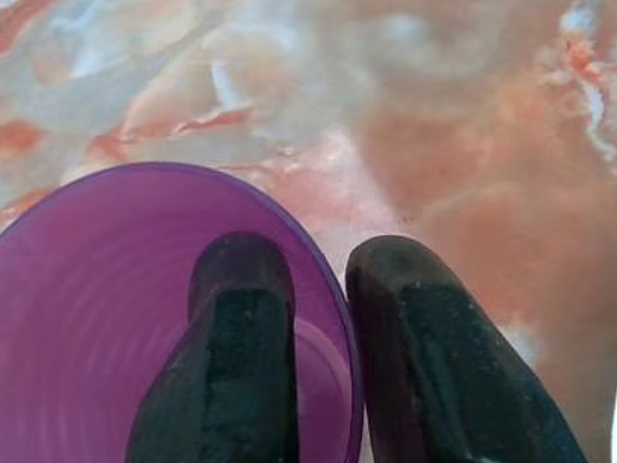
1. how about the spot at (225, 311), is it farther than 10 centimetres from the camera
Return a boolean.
False
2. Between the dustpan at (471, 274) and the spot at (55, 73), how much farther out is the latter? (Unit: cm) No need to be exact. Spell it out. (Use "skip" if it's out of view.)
skip
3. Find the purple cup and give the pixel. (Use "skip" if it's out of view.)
(58, 389)
